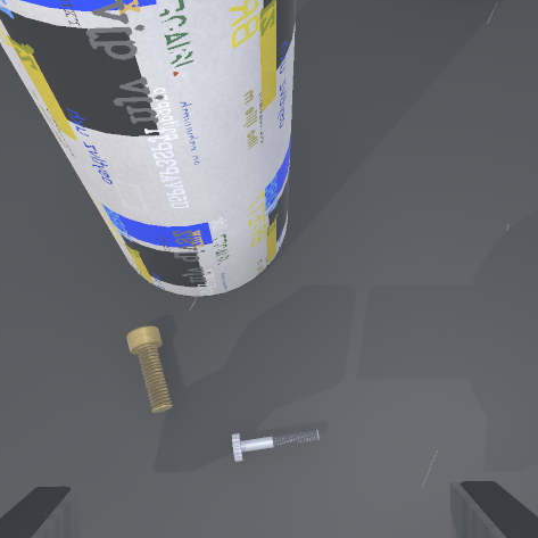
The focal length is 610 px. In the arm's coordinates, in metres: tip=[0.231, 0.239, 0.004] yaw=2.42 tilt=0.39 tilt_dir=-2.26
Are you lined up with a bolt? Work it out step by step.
Bolt: pixel (269, 441)
Where the gripper would land: (268, 522)
Offset right in the picture ≈ 0.001 m
Offset up in the picture ≈ 0.020 m
Picture right, in the arm's axes = (cos(yaw), sin(yaw)) = (cos(2.42), sin(2.42)) = (-0.751, 0.661)
Picture up, in the arm's axes = (-sin(yaw), cos(yaw)) = (-0.661, -0.751)
Move = offset right × picture right + offset up × picture up = 0.001 × (-0.751, 0.661) + 0.020 × (-0.661, -0.751) = (-0.014, -0.014) m
New position = tip + move = (0.231, 0.239) + (-0.014, -0.014) = (0.217, 0.225) m
Length of the move = √((-0.014)² + (-0.014)²) = 0.01980 m
Lined up (within 0.02 m)? 0.01980 < 0.02, so yes
